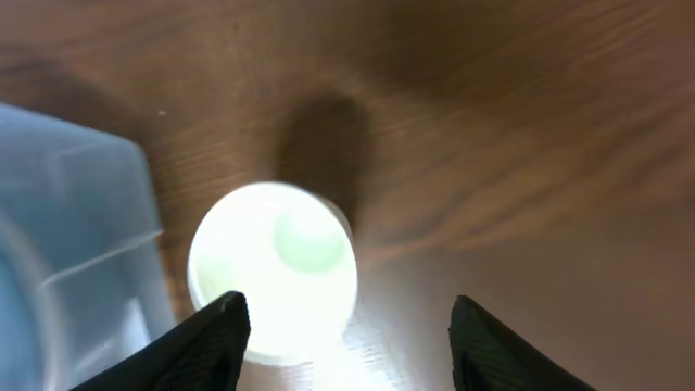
**If you want to line up with the container at <85, 308>, is it a left or a right move?**
Pretty sure it's left.

**What distance is the container at <85, 308> from the camera at? No need to be exact.**
Depth: 0.19 m.

